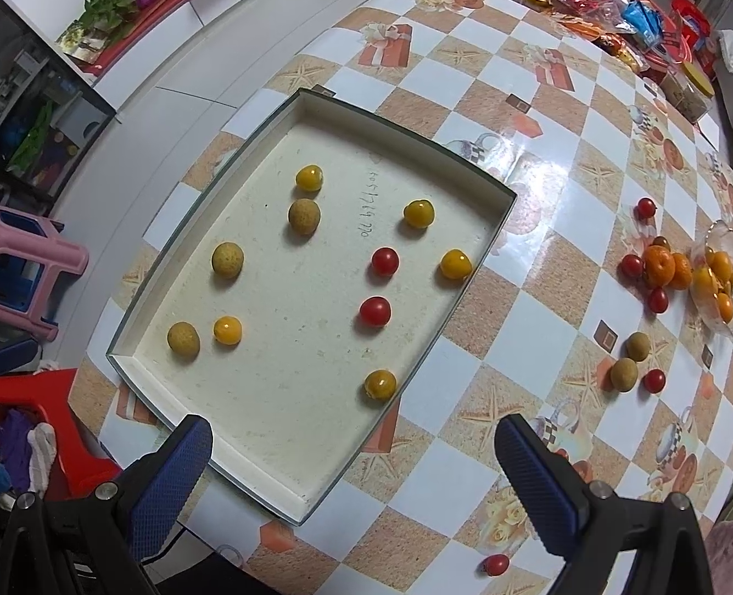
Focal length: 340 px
Input: Is the spot at (305, 67) at less than 22 cm from the camera? Answer yes or no.
Output: No.
Input: please estimate depth for the shallow cream tray @ (136, 357)
Answer in cm.
Output: 25 cm.
Input: i need the depth for the spot at (546, 152)
Answer in cm.
Output: 27 cm.
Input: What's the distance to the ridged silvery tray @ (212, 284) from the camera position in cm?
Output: I can't spot any ridged silvery tray.
